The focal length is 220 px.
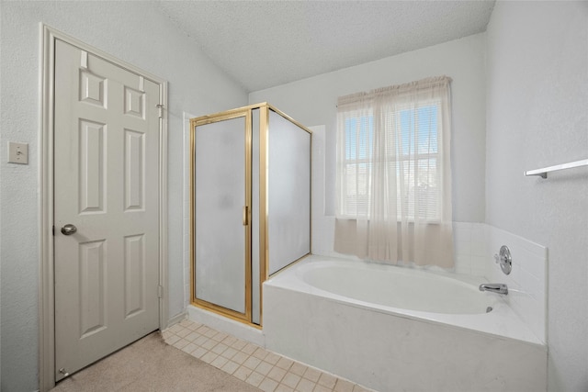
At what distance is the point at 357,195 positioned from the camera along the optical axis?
6.93 feet

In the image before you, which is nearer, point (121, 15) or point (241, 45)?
point (121, 15)

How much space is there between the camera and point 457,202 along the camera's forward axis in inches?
73.2

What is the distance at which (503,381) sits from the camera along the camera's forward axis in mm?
1001

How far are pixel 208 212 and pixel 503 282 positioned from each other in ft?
7.26

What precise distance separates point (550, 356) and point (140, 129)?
264 cm

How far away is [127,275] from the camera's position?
161 cm

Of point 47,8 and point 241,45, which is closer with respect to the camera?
point 47,8

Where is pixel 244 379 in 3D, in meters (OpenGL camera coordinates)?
(-0.30, -1.12, -1.34)

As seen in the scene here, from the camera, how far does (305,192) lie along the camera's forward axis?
2.28m

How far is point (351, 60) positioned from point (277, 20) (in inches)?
30.6

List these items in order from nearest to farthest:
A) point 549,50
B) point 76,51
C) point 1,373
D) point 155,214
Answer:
point 549,50 < point 1,373 < point 76,51 < point 155,214

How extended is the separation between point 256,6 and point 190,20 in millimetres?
643

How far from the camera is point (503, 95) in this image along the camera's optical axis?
1.43 m

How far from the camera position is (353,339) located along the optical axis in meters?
1.32

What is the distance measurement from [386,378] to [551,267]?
3.17 ft

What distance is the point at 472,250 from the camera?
5.91 ft

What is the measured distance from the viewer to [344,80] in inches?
88.4

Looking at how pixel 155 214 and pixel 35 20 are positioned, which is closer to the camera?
pixel 35 20

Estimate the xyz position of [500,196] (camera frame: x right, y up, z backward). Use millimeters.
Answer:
(1386, 0, -1476)

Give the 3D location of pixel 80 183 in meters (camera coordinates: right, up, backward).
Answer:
(-1.34, 0.08, -1.38)

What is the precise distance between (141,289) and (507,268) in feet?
8.26

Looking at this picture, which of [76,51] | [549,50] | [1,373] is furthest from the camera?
[76,51]
